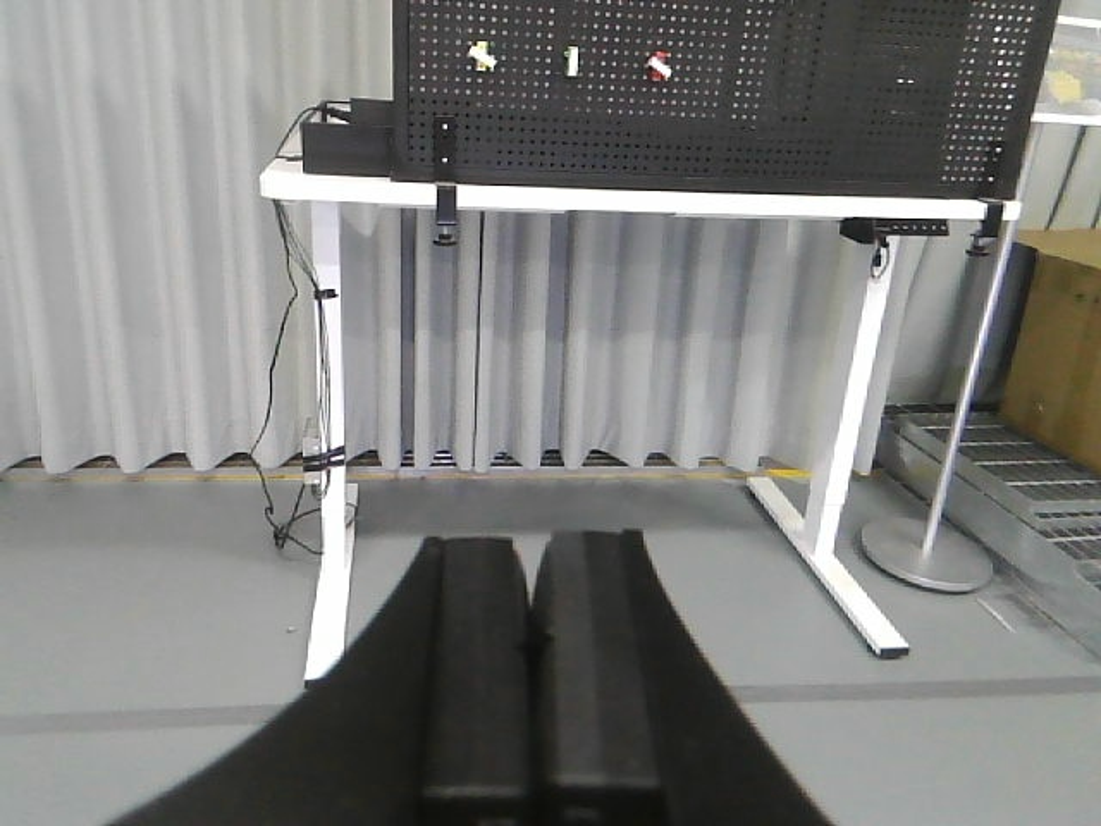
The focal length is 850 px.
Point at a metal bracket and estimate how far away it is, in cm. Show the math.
Pixel: (444, 124)
Opposite edges: (445, 116), (445, 245)
Apparent span = 245 − 116 = 129 px
Actual span ≈ 17.9 cm
Depth = focal length × actual span / apparent span = 850 × 17.9 / 129 = 117.9 cm
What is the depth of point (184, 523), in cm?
186.9
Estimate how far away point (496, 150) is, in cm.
121.7
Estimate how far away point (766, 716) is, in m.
1.417
